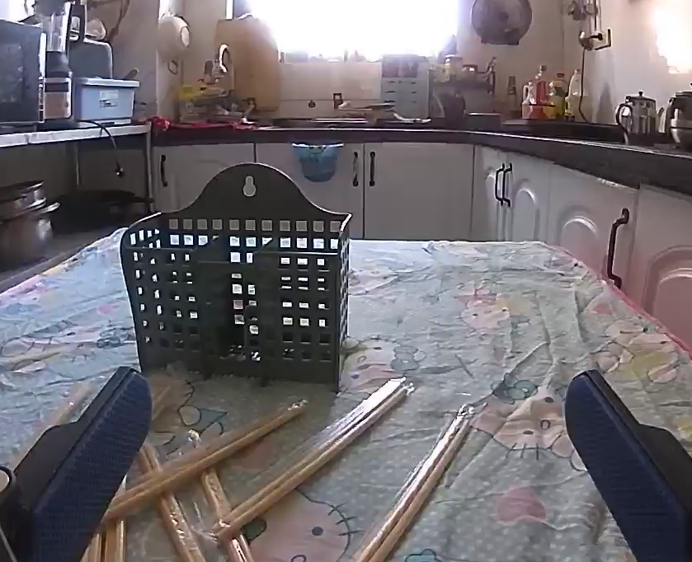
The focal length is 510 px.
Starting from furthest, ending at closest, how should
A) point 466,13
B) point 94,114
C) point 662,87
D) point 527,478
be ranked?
1. point 466,13
2. point 94,114
3. point 662,87
4. point 527,478

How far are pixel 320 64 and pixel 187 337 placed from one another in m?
2.178

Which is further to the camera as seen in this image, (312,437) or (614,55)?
(614,55)

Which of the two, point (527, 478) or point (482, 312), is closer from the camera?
point (527, 478)

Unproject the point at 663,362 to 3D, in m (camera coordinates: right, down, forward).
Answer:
(0.277, 0.078, 0.379)

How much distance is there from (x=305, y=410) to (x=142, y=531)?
0.154 meters

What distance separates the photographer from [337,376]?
1.275 feet

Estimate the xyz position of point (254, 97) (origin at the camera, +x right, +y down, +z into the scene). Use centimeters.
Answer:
(-44.3, -87.0, 228.5)

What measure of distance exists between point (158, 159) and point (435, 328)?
1700 millimetres

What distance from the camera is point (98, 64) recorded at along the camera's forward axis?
5.499 ft

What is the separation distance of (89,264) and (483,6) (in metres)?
2.154

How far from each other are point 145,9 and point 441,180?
1523 mm

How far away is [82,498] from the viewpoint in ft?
0.244

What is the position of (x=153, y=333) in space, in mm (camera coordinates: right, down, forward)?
(-159, 45, 398)

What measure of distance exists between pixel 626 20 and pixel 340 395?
6.105ft

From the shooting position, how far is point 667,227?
0.561 metres

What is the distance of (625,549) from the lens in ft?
0.669

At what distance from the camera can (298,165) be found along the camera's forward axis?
1850 mm

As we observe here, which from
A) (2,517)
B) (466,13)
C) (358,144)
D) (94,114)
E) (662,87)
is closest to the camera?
(2,517)

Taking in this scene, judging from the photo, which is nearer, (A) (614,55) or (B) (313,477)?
(B) (313,477)

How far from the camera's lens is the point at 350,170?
6.090 ft

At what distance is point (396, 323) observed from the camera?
0.506 m

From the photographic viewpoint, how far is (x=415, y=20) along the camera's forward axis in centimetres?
221.9
